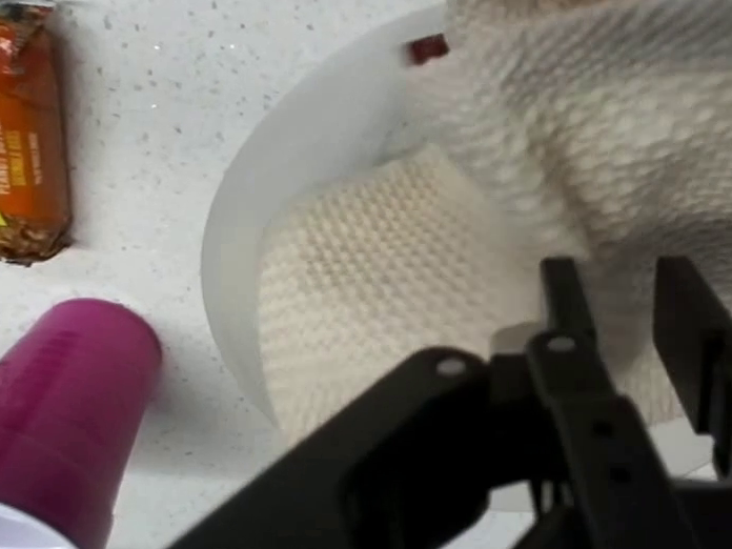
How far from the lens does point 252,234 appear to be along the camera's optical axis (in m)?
0.230

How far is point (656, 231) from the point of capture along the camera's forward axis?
0.533 feet

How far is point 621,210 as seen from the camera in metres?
0.159

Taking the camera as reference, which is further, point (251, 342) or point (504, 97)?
point (251, 342)

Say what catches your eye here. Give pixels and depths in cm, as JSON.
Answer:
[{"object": "granola bar", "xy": [0, 120], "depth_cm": 29.6}, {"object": "towel", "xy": [662, 120], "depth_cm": 14.9}, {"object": "bowl", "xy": [238, 236], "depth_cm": 23.2}]

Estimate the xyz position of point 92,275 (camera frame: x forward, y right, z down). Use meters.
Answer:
(0.371, -0.122, -0.001)

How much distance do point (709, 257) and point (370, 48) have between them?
0.111 metres

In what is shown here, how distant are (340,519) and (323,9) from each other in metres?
0.224

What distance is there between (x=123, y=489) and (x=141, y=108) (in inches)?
9.89

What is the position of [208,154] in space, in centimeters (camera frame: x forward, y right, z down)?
(32.1, -6.3, -4.9)

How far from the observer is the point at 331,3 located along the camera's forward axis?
27.5cm

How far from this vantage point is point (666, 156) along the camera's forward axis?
15.2cm

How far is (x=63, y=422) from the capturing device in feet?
1.062

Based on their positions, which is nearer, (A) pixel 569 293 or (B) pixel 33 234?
(A) pixel 569 293

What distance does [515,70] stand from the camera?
15.0 centimetres

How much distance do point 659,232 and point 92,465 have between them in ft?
0.813

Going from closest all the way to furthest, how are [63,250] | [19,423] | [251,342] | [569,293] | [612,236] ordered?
1. [569,293]
2. [612,236]
3. [251,342]
4. [19,423]
5. [63,250]

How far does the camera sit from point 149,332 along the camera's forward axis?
0.386m
